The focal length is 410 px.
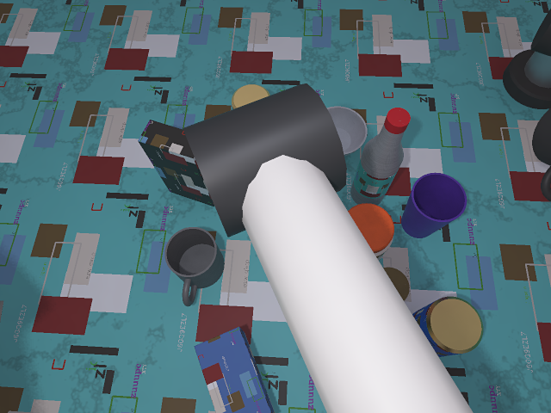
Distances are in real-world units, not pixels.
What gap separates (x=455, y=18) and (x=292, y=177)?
0.793 m

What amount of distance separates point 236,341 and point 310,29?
671 millimetres

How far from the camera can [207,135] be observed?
333mm

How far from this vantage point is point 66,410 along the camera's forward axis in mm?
618

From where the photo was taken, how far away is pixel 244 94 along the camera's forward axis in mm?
686

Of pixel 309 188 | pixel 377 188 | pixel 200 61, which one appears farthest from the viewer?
pixel 200 61

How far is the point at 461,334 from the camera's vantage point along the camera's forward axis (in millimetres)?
540

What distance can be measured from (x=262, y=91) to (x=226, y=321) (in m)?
0.381

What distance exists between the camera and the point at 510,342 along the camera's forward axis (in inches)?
25.10

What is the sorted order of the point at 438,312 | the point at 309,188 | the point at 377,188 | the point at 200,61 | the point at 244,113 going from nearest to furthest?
the point at 309,188 → the point at 244,113 → the point at 438,312 → the point at 377,188 → the point at 200,61

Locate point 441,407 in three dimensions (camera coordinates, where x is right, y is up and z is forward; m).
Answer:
(0.093, -0.113, 0.231)

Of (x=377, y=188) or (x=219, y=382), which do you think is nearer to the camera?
(x=219, y=382)

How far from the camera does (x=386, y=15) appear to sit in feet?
2.976

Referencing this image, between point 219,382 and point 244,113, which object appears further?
point 219,382

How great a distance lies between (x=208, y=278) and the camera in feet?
2.120

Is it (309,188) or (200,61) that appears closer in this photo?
(309,188)

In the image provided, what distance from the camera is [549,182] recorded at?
0.493 meters

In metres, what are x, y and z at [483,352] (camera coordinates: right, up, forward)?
(0.319, -0.224, 0.633)

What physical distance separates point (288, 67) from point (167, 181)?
36.0cm

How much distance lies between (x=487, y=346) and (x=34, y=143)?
88.5cm

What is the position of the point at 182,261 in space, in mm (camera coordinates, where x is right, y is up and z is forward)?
(-159, -93, 699)

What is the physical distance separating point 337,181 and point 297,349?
0.374m

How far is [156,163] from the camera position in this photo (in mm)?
650
